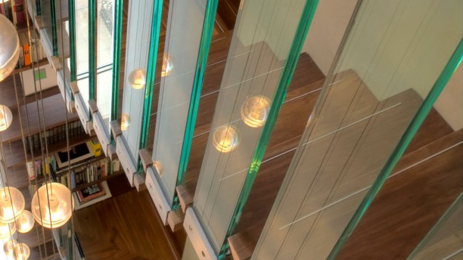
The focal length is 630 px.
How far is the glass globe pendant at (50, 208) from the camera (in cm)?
249.8
